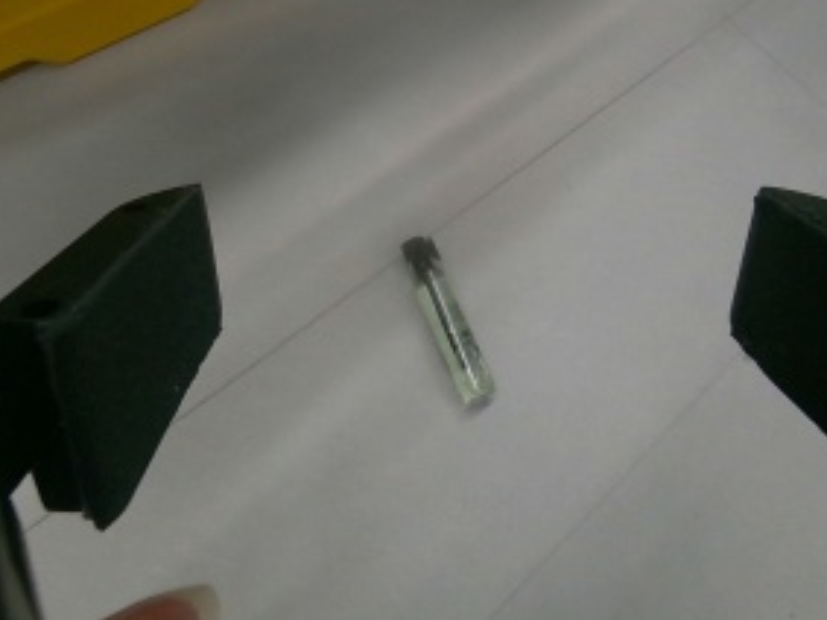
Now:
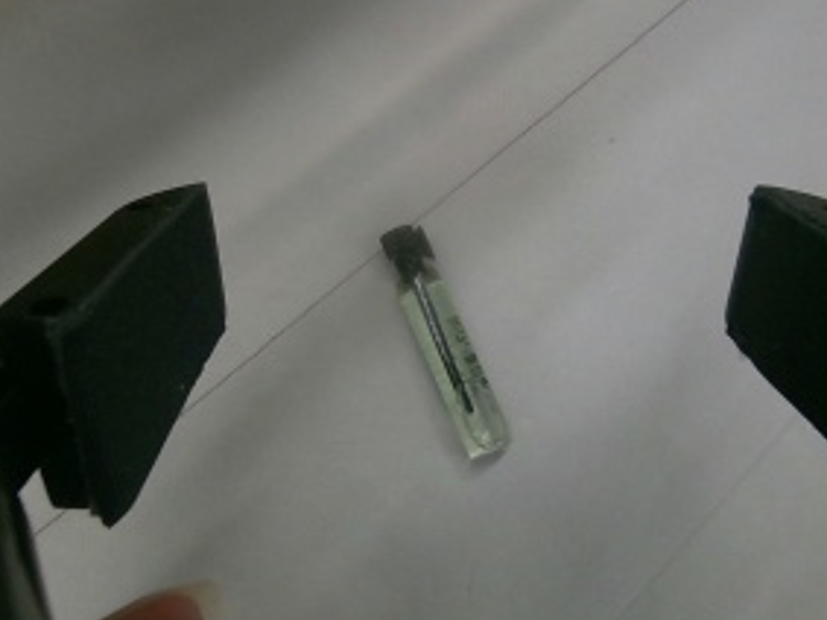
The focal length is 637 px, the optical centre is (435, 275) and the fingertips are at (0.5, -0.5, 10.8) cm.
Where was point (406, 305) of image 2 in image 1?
[420, 295]
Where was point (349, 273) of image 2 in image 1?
[373, 275]
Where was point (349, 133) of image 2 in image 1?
[377, 174]
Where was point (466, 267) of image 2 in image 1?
[464, 270]
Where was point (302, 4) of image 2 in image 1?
[343, 84]
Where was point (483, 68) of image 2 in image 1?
[478, 132]
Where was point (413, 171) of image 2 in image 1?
[425, 202]
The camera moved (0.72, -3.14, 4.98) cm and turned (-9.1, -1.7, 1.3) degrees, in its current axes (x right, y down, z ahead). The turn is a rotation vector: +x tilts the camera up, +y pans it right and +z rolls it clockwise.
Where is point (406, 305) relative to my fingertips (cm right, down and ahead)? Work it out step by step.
In image 1: (420, 295)
Lens distortion: small
Without the rotation = (420, 295) rotated by (9.1, 1.7, -1.3) degrees = (438, 194)
Shift in y = 194 - 305 = -111 px
Pixels from centre = 194 - 275 = -81 px
Depth = (focal length * move down - pixels from centre * move ahead) / shift = (637 * (-3.14) - (-81) * 4.98) / (-111) = (-2000.18 - (-403.38)) / (-111) = -1596.8 / (-111) = 14.4 cm
Right of the camera = (x - centre x) * depth / focal length = (406 - 435) * 14.4 / 637 = -0.7 cm
Down from the camera = (y - centre y) * depth / focal length = (305 - 275) * 14.4 / 637 = 0.7 cm
Offset = (right, down, depth) - fingertips = (-0.7, 0.7, 14.4) - (0.5, -0.5, 10.8) = (-1.2, 1.2, 3.6) cm
Between the fingers? no
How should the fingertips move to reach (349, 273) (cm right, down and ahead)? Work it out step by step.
In image 1: (373, 275)
Lens distortion: small
Without the rotation = (373, 275) rotated by (9.1, 1.7, -1.3) degrees = (390, 174)
Shift in y = 174 - 273 = -99 px
Pixels from centre = 174 - 275 = -101 px
Depth = (focal length * move down - pixels from centre * move ahead) / shift = (637 * (-3.14) - (-101) * 4.98) / (-99) = (-2000.18 - (-502.98)) / (-99) = -1497.2 / (-99) = 15.1 cm
Right of the camera = (x - centre x) * depth / focal length = (349 - 435) * 15.1 / 637 = -2.0 cm
Down from the camera = (y - centre y) * depth / focal length = (273 - 275) * 15.1 / 637 = 0.0 cm
Offset = (right, down, depth) - fingertips = (-2.0, 0.0, 15.1) - (0.5, -0.5, 10.8) = (-2.5, 0.5, 4.3) cm
Between the fingers? no
